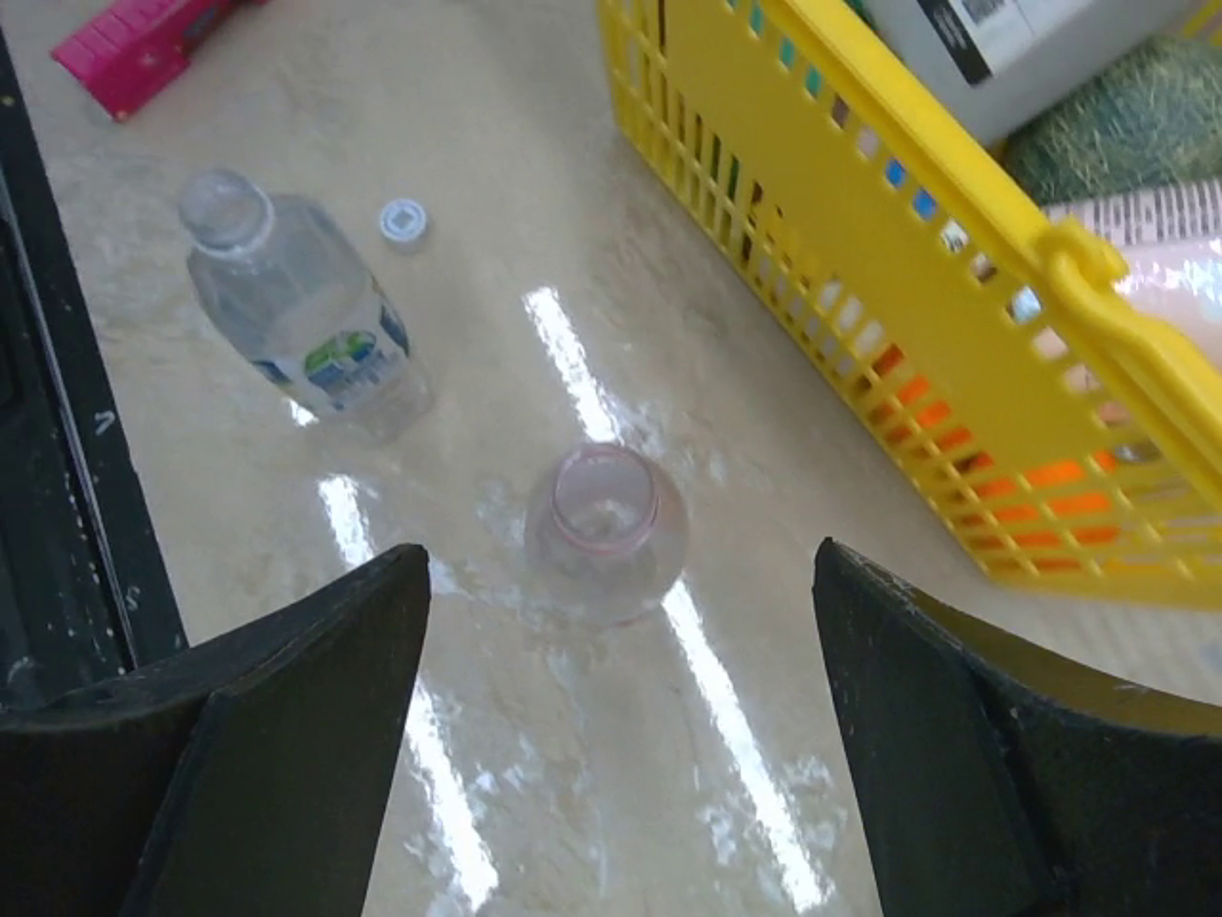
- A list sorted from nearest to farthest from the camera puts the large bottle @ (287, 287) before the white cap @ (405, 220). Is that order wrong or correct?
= correct
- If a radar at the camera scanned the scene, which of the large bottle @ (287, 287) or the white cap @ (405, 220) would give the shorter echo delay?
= the large bottle
